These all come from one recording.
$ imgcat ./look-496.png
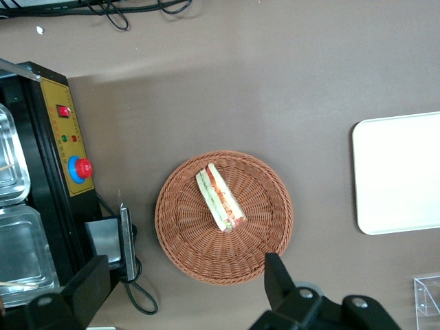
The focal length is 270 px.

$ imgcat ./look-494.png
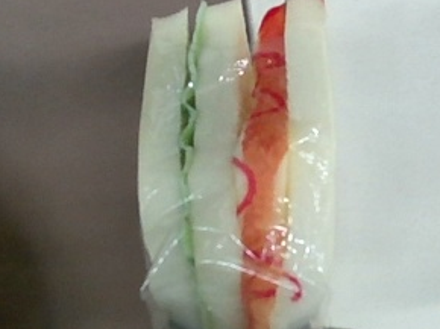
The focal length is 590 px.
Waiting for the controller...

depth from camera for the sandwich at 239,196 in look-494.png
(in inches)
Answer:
5.1in
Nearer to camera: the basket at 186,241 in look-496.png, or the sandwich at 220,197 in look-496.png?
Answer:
The sandwich
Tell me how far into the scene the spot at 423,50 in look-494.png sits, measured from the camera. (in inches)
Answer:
10.2in
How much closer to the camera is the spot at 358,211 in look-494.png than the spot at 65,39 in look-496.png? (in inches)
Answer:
11.6in
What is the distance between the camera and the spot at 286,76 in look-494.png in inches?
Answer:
5.4in
